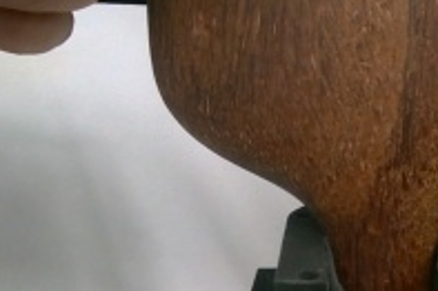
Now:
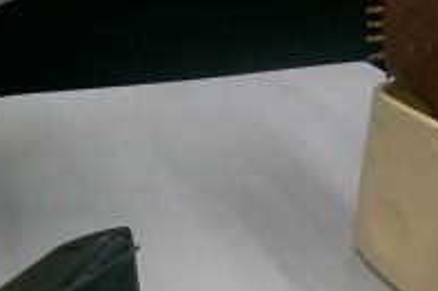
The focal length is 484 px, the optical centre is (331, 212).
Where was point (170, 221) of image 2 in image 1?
[201, 167]
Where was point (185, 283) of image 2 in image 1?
[226, 246]
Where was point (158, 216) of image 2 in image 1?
[188, 161]
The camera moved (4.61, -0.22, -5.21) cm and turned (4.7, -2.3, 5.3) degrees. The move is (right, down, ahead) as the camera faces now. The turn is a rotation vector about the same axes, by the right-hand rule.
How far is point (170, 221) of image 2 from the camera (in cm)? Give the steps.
Same point in image 1: (201, 167)
Lens distortion: small
Corrected for the turn = (201, 167) rotated by (-4.7, 2.3, -5.3) degrees = (220, 218)
Shift in x = 220 - 170 = 50 px
Pixels from centre = 220 - 331 = -111 px
Depth = (focal length · move right - pixels from centre · move ahead) / shift = (484 · 4.61 - (-111) · (-5.21)) / 50 = (2231.24 - 578.31) / 50 = 1652.93 / 50 = 33.1 cm
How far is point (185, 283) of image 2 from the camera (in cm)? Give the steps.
Same point in image 1: (226, 246)
Lens distortion: small
Corrected for the turn = (226, 246) rotated by (-4.7, 2.3, -5.3) degrees = (251, 294)
Shift in x = 251 - 185 = 66 px
Pixels from centre = 251 - 331 = -80 px
Depth = (focal length · move right - pixels from centre · move ahead) / shift = (484 · 4.61 - (-80) · (-5.21)) / 66 = (2231.24 - 416.8) / 66 = 1814.44 / 66 = 27.5 cm
